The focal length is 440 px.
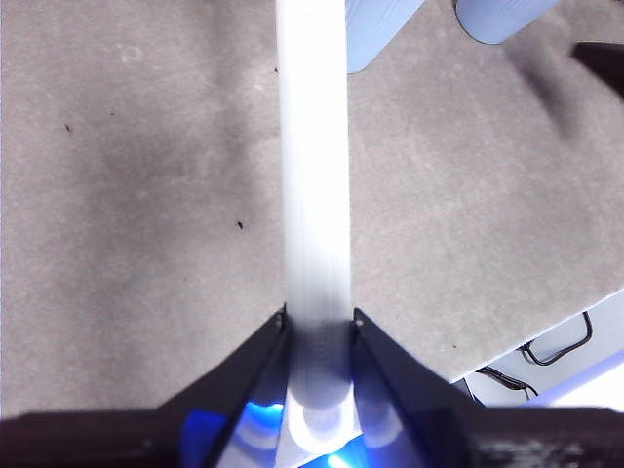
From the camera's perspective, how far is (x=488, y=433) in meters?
0.05

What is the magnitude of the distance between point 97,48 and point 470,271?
0.995ft

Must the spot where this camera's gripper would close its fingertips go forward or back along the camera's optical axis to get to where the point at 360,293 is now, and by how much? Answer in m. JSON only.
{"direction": "forward", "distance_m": 0.173}

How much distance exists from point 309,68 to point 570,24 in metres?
0.42

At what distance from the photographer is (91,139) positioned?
0.28 m

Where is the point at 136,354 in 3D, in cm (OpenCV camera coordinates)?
(-10.7, 7.0, 26.1)

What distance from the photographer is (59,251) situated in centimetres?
26.4

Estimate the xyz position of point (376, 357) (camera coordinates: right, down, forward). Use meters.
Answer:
(0.013, 0.027, 0.098)

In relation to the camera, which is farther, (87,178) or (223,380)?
(87,178)

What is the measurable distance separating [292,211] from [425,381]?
2.08 inches

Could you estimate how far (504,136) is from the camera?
36.7 cm

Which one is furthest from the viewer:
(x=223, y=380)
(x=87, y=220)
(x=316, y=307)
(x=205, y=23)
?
(x=205, y=23)

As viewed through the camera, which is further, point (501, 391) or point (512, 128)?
point (501, 391)

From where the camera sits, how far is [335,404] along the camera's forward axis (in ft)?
0.39

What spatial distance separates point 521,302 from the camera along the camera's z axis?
335mm

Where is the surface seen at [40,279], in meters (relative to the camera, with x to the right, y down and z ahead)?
(-0.161, 0.026, 0.258)

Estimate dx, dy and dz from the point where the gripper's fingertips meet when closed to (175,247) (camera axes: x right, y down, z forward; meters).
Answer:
(-0.090, -0.019, 0.147)

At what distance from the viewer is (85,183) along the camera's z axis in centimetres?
27.5

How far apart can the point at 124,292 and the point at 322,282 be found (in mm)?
194

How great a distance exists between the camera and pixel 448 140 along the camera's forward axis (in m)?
0.35

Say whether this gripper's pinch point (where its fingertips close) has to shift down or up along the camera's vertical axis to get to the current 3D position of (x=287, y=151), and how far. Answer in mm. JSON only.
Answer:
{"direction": "up", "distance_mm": 49}

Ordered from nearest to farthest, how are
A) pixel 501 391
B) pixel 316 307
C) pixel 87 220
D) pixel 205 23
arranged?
pixel 316 307 < pixel 87 220 < pixel 205 23 < pixel 501 391

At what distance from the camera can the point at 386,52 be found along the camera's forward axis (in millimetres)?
357

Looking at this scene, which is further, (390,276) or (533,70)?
(533,70)

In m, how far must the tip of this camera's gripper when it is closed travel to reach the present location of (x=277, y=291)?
0.16

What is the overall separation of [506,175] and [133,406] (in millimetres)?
314

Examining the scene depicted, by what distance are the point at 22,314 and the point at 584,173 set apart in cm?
42.5
